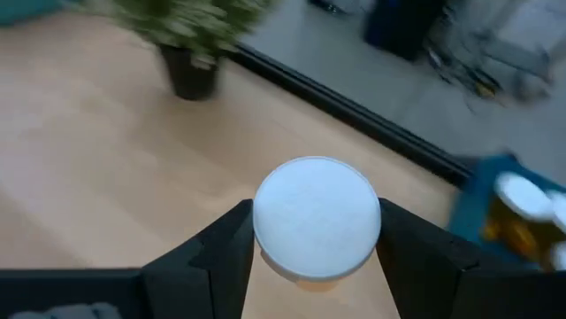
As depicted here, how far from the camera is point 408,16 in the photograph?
205.0 centimetres

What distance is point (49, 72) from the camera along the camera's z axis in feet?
1.125

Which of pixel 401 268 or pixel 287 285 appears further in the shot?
pixel 287 285

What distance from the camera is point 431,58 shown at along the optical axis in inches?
88.70

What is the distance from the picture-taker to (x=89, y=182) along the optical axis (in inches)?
10.61

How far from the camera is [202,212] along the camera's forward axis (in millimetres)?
274

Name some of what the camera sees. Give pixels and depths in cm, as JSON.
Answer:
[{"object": "medicine bottle", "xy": [316, 221], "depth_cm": 9.5}]

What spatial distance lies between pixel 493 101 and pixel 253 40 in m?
1.813

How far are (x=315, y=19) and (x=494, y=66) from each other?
1.579 m

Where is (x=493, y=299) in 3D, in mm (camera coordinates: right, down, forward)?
(37, 24, 50)

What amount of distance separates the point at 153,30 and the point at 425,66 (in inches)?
95.60

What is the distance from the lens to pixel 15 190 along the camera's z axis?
25.2 centimetres

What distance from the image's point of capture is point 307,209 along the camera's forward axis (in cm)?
9.7

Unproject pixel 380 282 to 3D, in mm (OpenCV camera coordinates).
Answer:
(90, 112, 264)

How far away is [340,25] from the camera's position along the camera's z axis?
2387 mm

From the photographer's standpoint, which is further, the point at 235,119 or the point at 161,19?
the point at 235,119

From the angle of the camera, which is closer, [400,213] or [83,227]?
[400,213]

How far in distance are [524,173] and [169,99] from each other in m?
0.404
